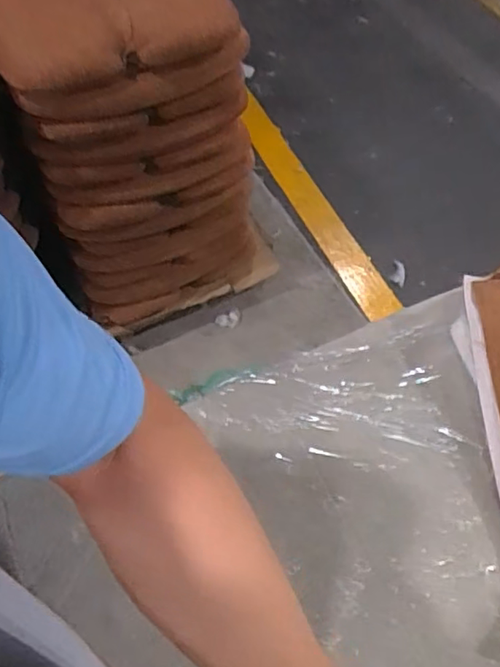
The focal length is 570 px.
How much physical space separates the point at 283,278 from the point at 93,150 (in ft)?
2.409

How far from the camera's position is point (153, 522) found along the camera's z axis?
1.057 feet

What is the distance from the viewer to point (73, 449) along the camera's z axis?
0.309 m

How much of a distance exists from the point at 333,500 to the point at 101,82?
774mm

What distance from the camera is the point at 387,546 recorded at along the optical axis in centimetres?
56.5

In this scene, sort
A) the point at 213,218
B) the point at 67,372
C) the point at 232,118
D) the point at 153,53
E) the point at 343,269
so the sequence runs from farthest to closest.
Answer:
the point at 343,269
the point at 213,218
the point at 232,118
the point at 153,53
the point at 67,372

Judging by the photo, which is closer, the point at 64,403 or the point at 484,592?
the point at 64,403

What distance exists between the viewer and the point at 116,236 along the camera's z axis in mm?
1240

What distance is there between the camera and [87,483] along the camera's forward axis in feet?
1.152

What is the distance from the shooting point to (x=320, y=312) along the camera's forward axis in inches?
64.56

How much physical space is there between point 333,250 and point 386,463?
3.992 feet

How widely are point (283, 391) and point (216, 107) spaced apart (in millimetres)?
673

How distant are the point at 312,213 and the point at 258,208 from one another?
0.189m

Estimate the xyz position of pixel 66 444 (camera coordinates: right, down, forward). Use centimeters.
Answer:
(-9.6, 5.8, 30.3)

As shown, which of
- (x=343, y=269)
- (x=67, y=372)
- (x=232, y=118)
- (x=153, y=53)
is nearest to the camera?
(x=67, y=372)

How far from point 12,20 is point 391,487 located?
3.027 feet

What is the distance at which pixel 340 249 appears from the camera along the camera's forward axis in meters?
1.757

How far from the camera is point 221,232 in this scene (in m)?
1.381

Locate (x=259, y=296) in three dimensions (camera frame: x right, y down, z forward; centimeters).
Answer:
(2.8, -10.6, 163.7)

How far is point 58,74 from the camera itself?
3.012ft

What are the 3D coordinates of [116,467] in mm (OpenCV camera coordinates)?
(-79, 78, 340)

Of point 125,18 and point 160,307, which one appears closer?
point 125,18

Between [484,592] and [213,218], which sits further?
[213,218]
